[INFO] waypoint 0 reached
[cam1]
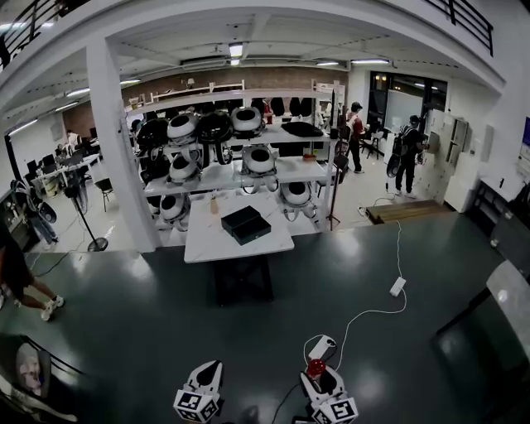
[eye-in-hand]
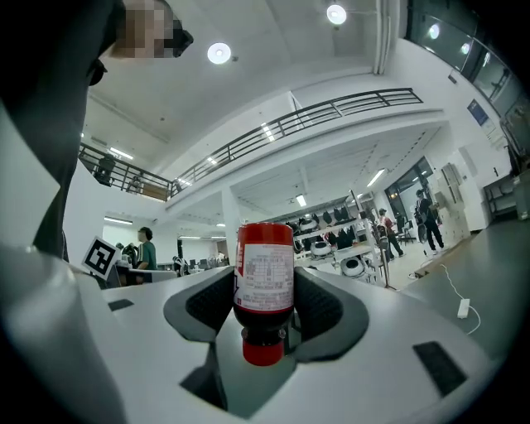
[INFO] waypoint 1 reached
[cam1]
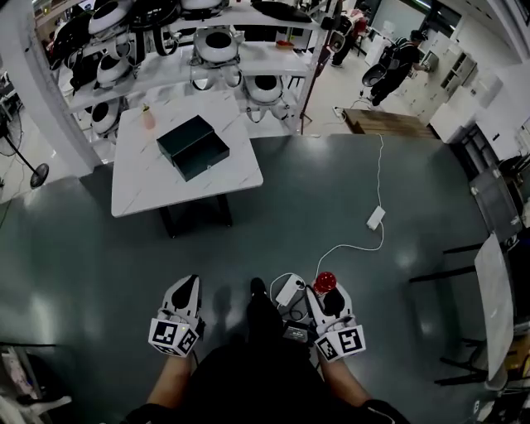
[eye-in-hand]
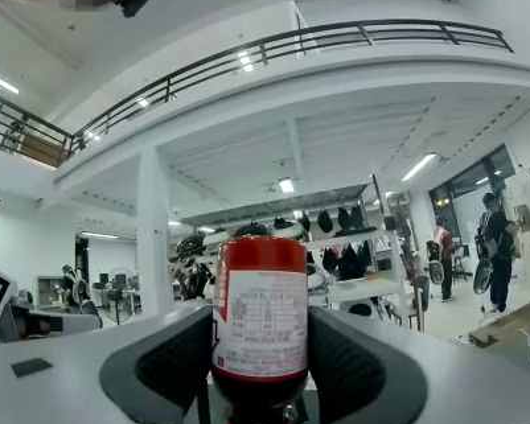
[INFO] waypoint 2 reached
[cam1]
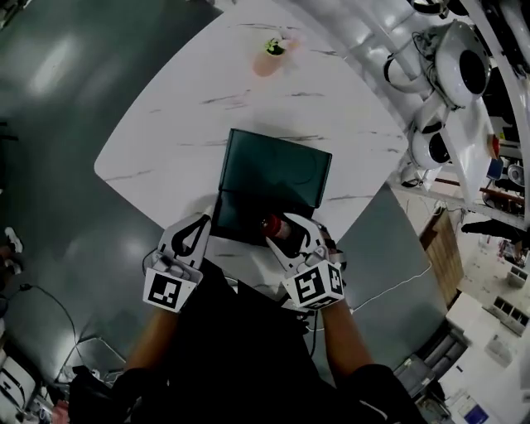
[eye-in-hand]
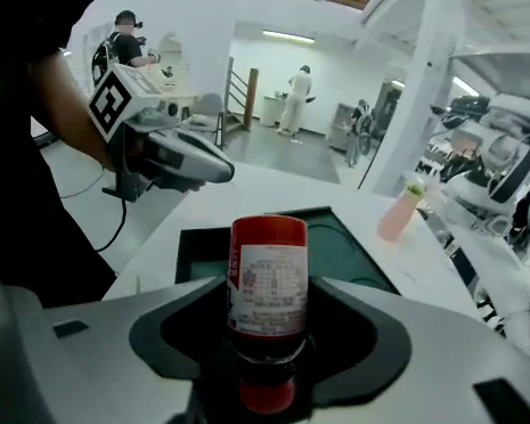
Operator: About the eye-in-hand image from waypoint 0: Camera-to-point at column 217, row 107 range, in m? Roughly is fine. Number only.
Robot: 2.9
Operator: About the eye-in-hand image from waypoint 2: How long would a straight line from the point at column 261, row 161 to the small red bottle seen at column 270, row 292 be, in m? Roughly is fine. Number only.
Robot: 2.7
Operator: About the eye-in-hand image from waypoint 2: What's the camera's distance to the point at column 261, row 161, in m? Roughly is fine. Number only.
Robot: 2.6
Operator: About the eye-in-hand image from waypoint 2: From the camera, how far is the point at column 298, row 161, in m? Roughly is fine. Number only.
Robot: 2.9
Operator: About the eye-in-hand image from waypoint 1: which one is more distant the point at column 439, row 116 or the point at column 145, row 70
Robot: point at column 145, row 70
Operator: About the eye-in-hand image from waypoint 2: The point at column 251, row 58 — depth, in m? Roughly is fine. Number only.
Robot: 3.5
